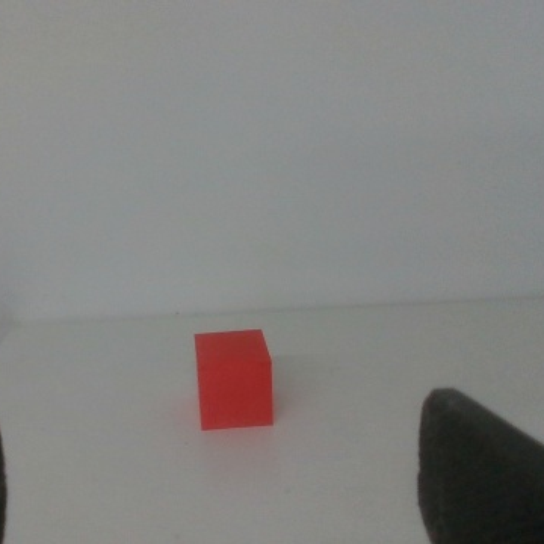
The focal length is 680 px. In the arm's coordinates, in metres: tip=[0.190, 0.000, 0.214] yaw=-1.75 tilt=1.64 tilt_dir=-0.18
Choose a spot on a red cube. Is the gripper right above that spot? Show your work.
Red cube: at (233, 357)
Going straight down, the gripper lands: below the image
Error right in the image ≈ 0.014 m
Error up in the image ≈ 0.323 m
Image right, in the arm's axes = (cos(yaw), sin(yaw)) = (cos(-1.75), sin(-1.75)) = (-0.178, -0.984)
Image up, in the arm's axes = (-sin(yaw), cos(yaw)) = (0.984, -0.178)
Move = error right · image right + error up · image up = 0.014 · (-0.178, -0.984) + 0.323 · (0.984, -0.178) = (0.315, -0.071) m
Goal = tip + move = (0.190, 0.000) + (0.315, -0.071) = (0.505, -0.071) m
Distance to move = √(0.315² + (-0.071)²) = 0.323 m
Lined up (within 0.02 m)? 0.323 ≥ 0.02, so no
